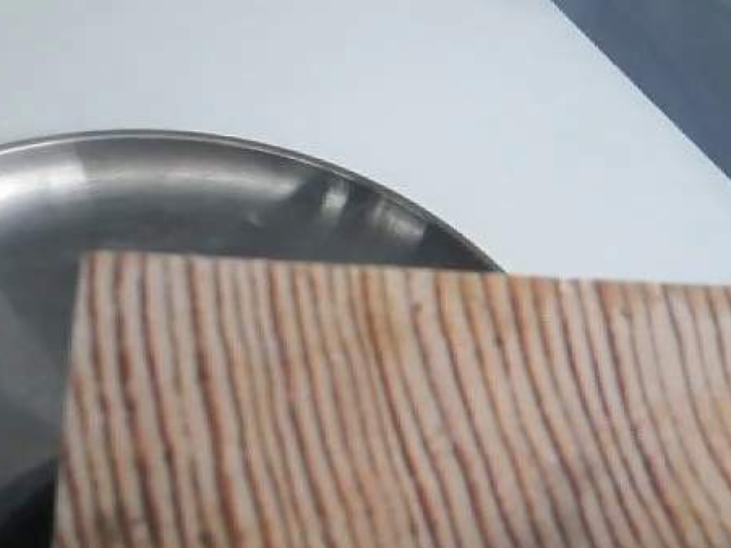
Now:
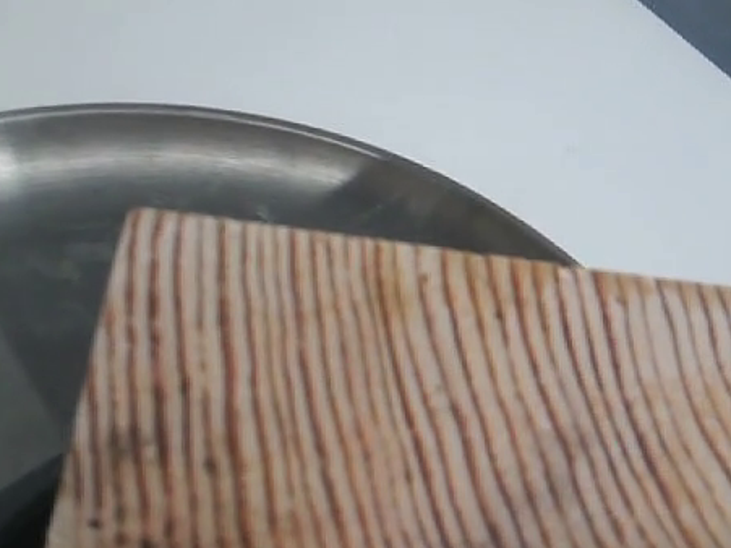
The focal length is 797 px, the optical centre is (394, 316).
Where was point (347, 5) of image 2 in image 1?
[321, 32]
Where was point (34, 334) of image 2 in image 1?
[61, 307]
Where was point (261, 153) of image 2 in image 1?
[241, 165]
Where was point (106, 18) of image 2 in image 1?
[116, 43]
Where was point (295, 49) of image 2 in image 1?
[274, 72]
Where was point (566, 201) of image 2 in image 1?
[494, 208]
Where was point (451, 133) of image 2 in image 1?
[402, 148]
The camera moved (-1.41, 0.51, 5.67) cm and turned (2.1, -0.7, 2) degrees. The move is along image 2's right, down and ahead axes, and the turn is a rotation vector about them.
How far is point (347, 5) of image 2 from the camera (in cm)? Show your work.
Same point in image 1: (321, 32)
Lens distortion: small
Corrected for the turn = (321, 32) rotated by (-2.1, 0.7, -2) degrees = (322, 67)
Disparity in y = 67 − 5 = 62 px
Pixels from centre = 67 − 316 = -249 px
Depth = (focal length × move down − pixels from centre × move ahead) / disparity = (797 × 0.51 − (-249) × 5.67) / 62 = (406.47 − (-1411.83)) / 62 = 1818.3 / 62 = 29.3 cm
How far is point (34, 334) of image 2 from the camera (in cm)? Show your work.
Same point in image 1: (61, 307)
Lens distortion: small
Corrected for the turn = (61, 307) rotated by (-2.1, 0.7, -2) degrees = (73, 348)
Disparity in x = 73 − 34 = 39 px
Pixels from centre = 73 − 394 = -321 px
Depth = (focal length × move right − pixels from centre × move ahead) / disparity = (797 × (-1.41) − (-321) × 5.67) / 39 = (-1123.77 − (-1820.07)) / 39 = 696.3 / 39 = 17.9 cm
